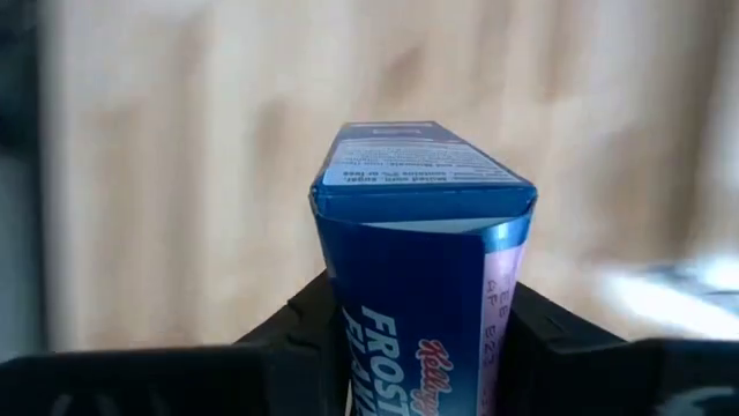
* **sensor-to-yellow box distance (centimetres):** Not found.
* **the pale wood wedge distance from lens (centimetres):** Not visible.
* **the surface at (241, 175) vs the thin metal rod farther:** Thin metal rod not visible.
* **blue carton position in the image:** (423, 254)
